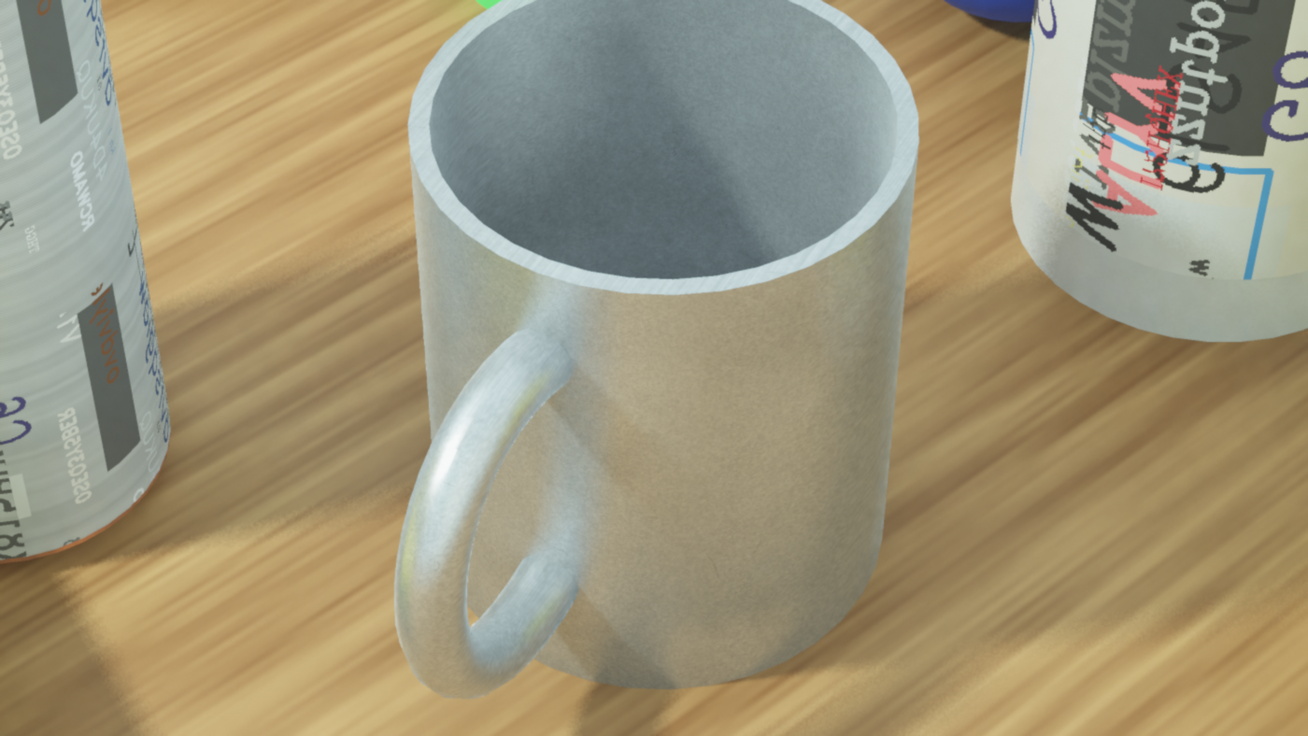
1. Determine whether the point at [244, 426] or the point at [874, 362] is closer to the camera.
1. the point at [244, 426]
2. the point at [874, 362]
2. the point at [874, 362]
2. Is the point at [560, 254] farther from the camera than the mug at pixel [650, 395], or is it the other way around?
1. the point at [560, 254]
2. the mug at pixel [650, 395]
1. the point at [560, 254]
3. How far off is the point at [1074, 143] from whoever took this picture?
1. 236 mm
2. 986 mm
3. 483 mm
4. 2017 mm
3. 483 mm
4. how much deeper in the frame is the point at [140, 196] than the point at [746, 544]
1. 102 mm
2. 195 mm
1. 102 mm
